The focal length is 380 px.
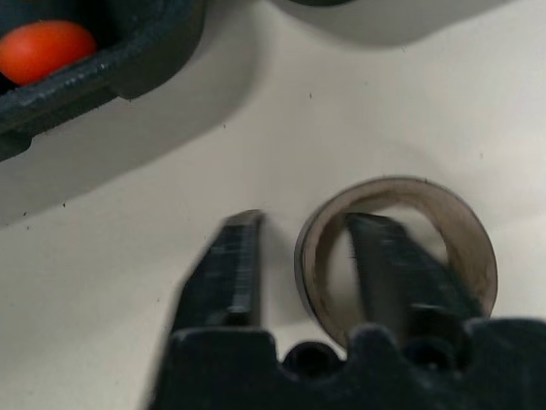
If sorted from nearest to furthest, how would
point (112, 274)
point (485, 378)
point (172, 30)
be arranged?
point (485, 378) → point (172, 30) → point (112, 274)

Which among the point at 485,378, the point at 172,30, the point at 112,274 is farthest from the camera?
the point at 112,274

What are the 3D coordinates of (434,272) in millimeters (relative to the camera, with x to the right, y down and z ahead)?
(36, 15, 84)

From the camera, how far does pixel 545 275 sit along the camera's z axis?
0.359 feet

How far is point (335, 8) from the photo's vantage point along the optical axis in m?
0.112

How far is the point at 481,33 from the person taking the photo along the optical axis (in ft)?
0.374

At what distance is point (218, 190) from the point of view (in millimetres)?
111

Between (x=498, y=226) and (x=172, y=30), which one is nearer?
(x=172, y=30)

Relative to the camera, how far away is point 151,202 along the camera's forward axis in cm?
11.0

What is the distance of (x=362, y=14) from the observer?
0.367 ft

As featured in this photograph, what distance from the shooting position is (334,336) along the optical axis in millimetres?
99

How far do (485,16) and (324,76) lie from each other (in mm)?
53

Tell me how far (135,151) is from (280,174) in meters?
0.042

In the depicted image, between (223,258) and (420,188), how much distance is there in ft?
0.205

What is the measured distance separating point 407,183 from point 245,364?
7.9 cm

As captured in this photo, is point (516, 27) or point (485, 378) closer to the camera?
point (485, 378)

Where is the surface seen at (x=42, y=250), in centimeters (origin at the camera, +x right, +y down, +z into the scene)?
(-6.6, 1.3, 10.9)

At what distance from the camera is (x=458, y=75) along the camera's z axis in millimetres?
112

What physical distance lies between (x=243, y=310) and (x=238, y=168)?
5.0 cm

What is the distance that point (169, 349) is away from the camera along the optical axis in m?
0.059

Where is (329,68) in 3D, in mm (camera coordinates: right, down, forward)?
(16, -39, 111)

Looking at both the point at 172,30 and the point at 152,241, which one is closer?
the point at 172,30
